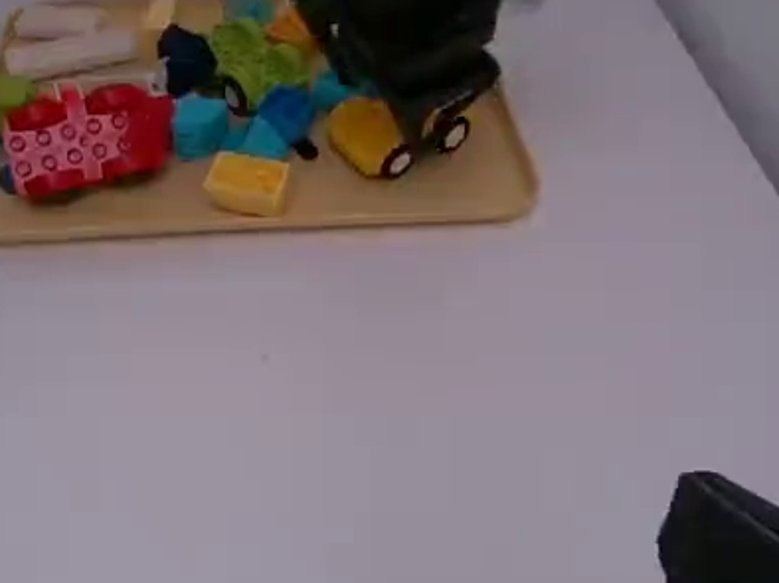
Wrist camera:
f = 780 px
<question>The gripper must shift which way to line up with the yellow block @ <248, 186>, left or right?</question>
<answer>Left</answer>
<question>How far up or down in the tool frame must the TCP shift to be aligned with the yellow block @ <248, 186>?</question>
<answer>Down by 111 millimeters</answer>
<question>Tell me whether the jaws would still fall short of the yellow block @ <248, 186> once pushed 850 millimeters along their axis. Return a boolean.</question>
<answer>False</answer>
